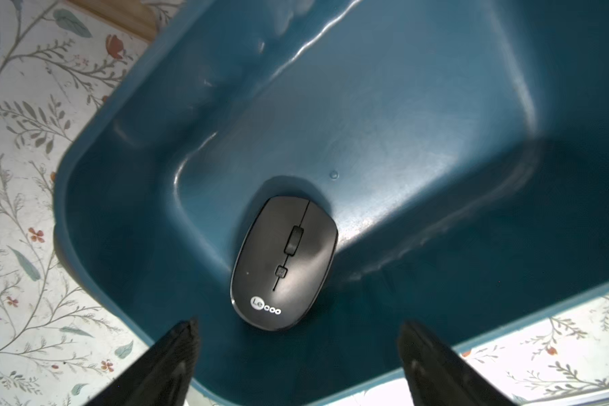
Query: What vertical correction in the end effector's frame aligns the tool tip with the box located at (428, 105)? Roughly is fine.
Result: Up 8cm.
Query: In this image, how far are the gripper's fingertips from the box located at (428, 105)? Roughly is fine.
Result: About 13cm.
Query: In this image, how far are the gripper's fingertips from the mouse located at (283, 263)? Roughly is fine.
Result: About 4cm.
